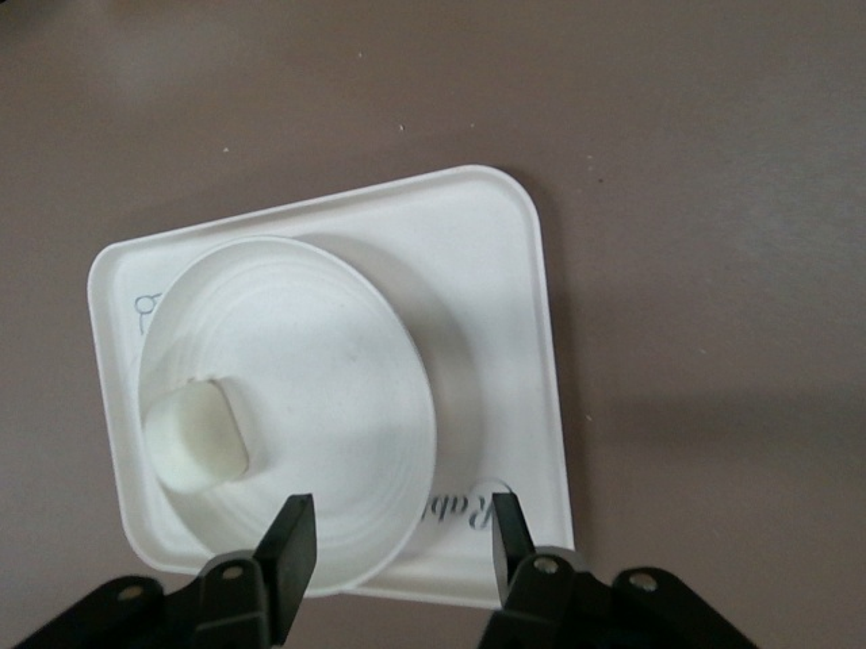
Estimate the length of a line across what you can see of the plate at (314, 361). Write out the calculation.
Actual size ≈ 20.4 cm
Edges: (233, 240), (345, 588)
Size in the image = √((345 − 233)² + (588 − 240)²) = 366 px
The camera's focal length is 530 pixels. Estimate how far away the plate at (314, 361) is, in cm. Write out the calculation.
Depth = focal length × actual size / size in the image = 530 × 20.4 / 366 = 29.5 cm
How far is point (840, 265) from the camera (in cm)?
20.9
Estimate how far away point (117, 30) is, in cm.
33.9
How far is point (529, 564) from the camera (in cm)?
11.3
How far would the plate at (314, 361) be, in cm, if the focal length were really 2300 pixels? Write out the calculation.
Depth = focal length × actual size / size in the image = 2300 × 20.4 / 366 = 128.2 cm
